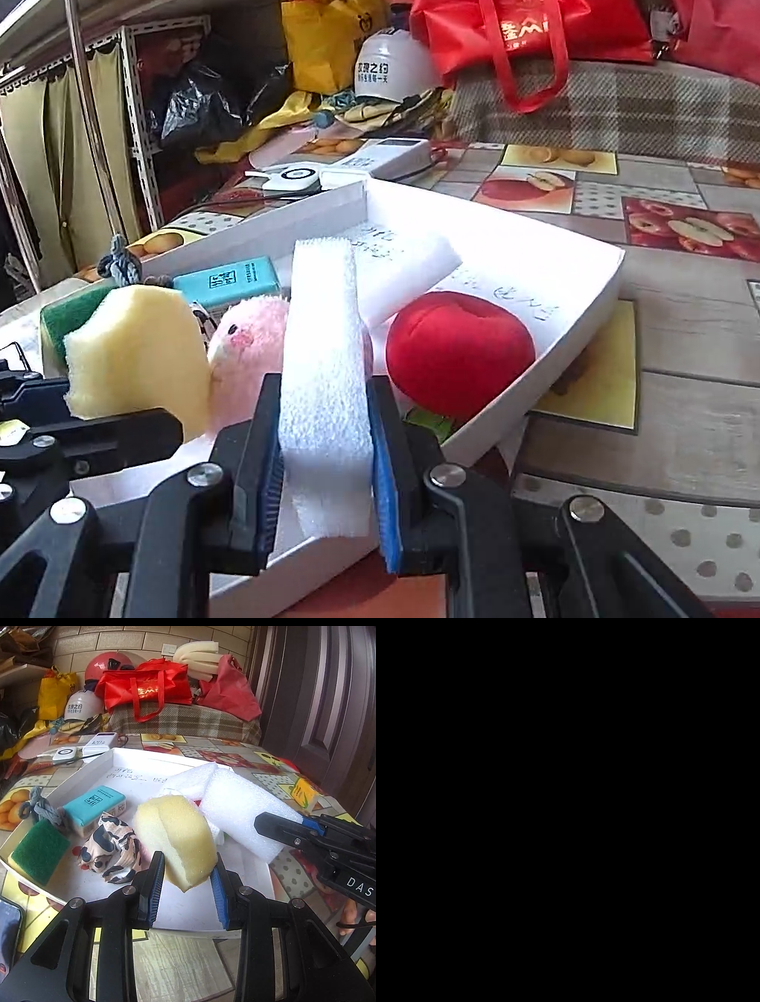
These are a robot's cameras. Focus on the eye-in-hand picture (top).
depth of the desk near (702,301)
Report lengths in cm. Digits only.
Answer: 26.8
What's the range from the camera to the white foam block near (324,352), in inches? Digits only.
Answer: 4.5
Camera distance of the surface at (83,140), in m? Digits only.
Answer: 1.073
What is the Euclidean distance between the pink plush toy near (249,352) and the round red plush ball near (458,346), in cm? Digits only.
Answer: 8.2
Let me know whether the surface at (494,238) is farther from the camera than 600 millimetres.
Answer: no
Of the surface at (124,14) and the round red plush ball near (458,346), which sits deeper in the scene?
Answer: surface at (124,14)
